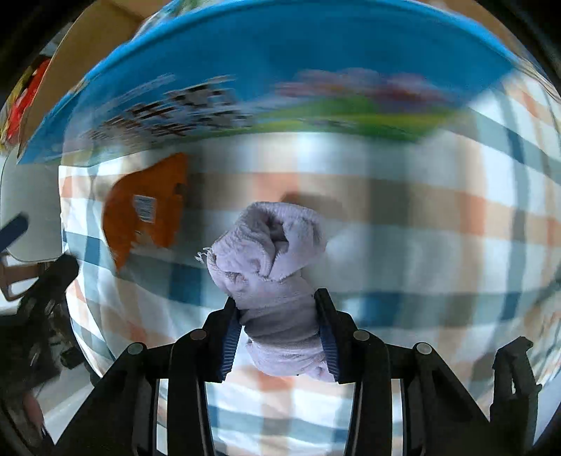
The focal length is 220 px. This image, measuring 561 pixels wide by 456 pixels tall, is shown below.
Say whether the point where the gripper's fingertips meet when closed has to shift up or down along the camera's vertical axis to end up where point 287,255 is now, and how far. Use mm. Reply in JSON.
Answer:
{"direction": "up", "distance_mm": 29}

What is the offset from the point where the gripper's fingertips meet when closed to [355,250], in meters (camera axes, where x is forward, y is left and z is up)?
(0.007, -0.049, 0.028)

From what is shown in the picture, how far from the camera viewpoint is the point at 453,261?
12.3 centimetres

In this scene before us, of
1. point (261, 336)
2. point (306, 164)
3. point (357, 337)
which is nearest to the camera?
point (357, 337)

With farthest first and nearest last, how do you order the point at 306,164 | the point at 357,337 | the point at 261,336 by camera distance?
the point at 306,164 → the point at 261,336 → the point at 357,337

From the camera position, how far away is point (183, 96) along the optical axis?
0.074m

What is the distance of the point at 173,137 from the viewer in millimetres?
132

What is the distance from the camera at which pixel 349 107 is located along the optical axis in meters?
0.088

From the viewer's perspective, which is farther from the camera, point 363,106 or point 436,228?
point 436,228

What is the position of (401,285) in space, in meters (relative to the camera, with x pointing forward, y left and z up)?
(0.133, -0.086, -0.032)

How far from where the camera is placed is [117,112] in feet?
0.237

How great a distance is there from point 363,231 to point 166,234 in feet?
0.451

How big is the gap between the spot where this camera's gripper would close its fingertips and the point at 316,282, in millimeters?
28

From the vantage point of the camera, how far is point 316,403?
5.99 inches

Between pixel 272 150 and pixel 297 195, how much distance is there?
0.115 ft

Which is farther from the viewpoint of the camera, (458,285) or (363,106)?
(458,285)

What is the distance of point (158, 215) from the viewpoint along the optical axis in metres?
0.137

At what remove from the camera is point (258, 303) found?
0.102 metres

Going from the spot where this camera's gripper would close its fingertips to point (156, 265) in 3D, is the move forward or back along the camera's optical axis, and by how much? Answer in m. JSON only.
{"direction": "forward", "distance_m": 0.036}

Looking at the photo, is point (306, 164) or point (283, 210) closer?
point (283, 210)

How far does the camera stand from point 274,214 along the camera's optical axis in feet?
0.329

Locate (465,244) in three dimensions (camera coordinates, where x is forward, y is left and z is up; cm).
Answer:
(12.0, -14.1, -0.4)

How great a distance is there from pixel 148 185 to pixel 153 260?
6.8 centimetres

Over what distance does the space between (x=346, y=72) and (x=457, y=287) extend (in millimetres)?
165

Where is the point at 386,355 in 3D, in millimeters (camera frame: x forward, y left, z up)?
(63, -38, -42)

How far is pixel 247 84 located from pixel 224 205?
0.090 m

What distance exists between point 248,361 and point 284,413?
0.073m
